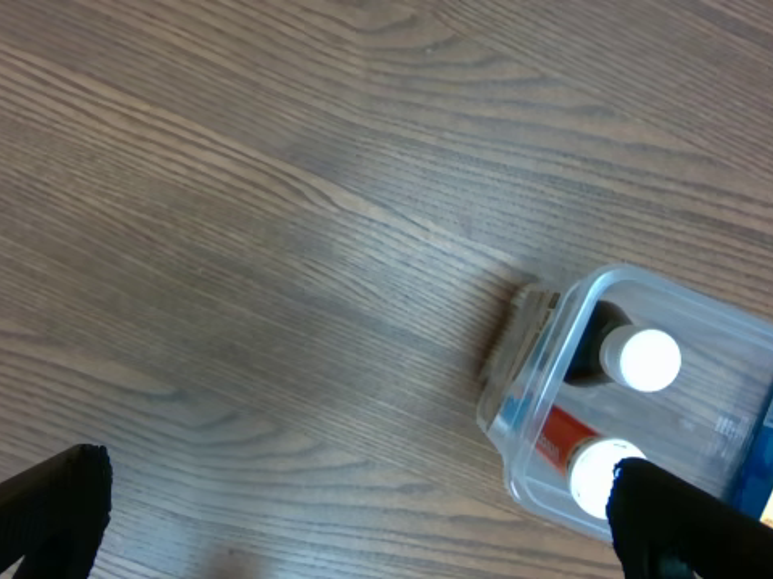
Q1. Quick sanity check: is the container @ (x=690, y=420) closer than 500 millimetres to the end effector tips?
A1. Yes

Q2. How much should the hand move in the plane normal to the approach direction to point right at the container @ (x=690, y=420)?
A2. Right by 236 millimetres; down by 173 millimetres

